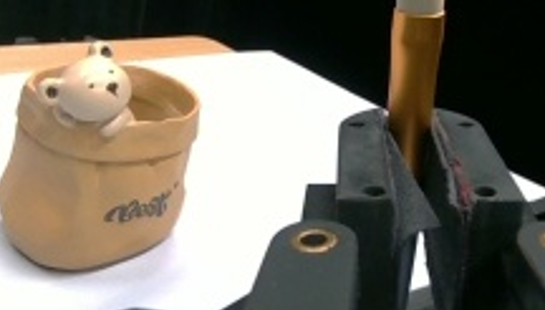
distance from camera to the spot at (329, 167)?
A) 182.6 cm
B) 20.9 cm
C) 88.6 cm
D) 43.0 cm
D
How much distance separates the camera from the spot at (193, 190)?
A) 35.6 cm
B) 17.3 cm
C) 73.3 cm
A
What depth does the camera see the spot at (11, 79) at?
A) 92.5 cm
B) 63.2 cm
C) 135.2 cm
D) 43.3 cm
D
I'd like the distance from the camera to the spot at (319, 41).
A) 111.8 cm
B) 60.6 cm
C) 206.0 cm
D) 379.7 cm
A
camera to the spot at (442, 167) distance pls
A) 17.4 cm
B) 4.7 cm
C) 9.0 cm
C
